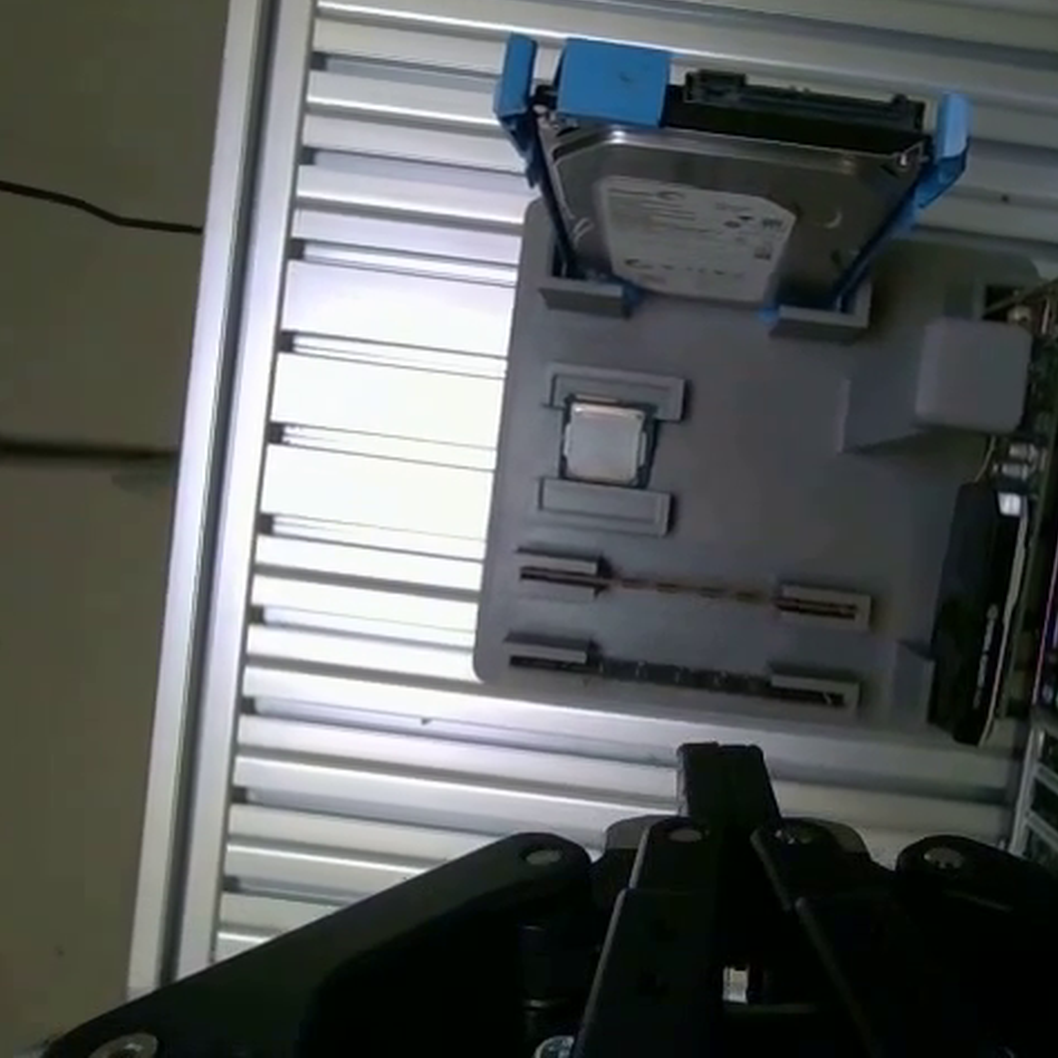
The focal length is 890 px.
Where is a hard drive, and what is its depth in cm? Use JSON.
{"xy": [724, 188], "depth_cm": 24.5}
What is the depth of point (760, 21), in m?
0.37
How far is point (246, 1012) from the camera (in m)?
0.08
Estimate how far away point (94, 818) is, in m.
1.19
